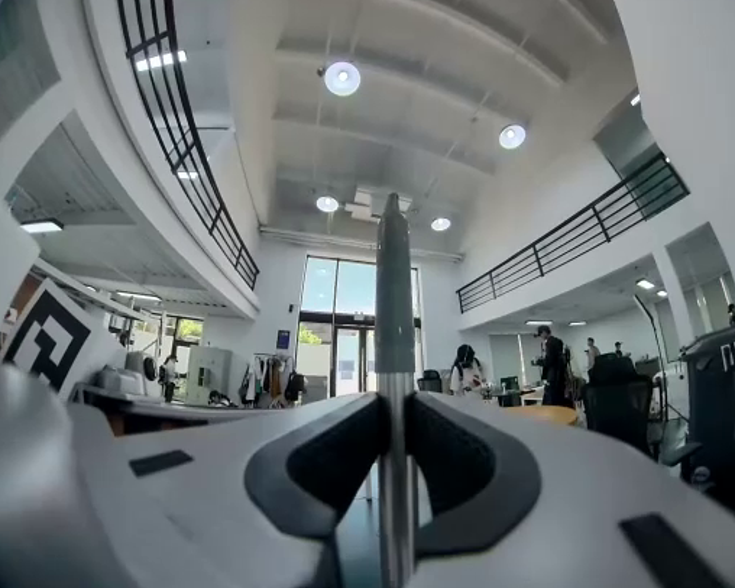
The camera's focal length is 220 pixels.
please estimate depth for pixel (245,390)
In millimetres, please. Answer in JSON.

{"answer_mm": 4790}

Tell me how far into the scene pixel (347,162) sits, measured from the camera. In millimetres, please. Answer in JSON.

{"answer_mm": 5347}

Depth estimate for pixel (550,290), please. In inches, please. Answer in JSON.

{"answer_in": 139.6}

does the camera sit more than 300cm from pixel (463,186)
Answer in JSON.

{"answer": true}

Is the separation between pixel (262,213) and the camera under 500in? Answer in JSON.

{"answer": true}

